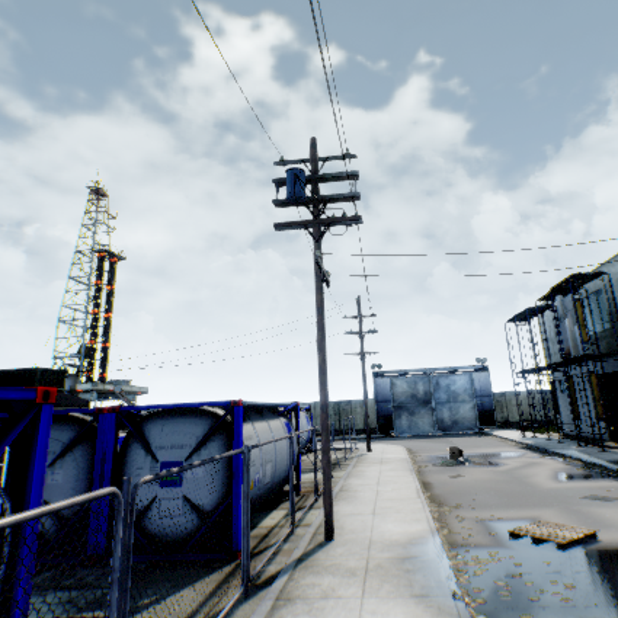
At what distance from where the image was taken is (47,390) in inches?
159

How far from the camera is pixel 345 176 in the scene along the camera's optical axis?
12395mm

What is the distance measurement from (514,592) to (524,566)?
131 cm

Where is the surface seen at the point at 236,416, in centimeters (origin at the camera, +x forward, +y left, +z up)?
(1030, 151, -225)

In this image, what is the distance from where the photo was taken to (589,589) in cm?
748

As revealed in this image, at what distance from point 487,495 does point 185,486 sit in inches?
395

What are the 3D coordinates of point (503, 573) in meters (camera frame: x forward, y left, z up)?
(8.43, -3.46, -4.62)

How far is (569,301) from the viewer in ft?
81.6

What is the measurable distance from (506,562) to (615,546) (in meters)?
2.47

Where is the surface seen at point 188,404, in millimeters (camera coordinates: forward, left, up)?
(10526, 2582, -2033)

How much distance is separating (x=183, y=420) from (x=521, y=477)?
13.9 metres

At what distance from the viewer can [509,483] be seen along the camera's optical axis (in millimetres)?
17054

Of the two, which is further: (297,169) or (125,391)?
(125,391)

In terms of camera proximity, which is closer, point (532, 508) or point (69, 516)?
point (69, 516)

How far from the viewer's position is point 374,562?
892 cm

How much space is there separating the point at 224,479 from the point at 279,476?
4.02 metres

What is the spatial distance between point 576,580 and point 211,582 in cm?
611

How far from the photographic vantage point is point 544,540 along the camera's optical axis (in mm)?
10041

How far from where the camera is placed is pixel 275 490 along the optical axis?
14.1m

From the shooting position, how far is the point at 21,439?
13.0ft

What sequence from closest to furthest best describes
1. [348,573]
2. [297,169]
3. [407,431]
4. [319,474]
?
[348,573]
[297,169]
[319,474]
[407,431]

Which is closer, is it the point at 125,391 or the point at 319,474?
the point at 319,474

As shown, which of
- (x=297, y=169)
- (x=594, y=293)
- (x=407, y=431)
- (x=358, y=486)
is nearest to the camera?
(x=297, y=169)
